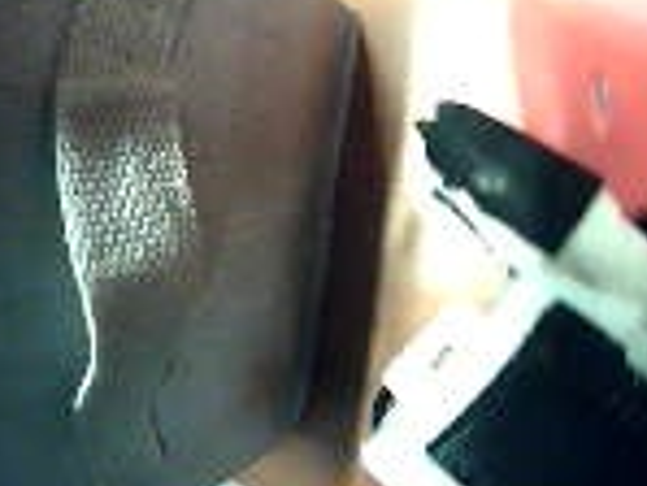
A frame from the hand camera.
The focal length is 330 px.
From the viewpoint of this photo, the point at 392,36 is 12 cm away.
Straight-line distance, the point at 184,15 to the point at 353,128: 9 cm.
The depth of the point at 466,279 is 12 cm.
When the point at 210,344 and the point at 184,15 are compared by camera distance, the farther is the point at 210,344.
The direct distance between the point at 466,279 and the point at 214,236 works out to 9 cm.
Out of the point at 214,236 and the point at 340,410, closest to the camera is the point at 214,236.
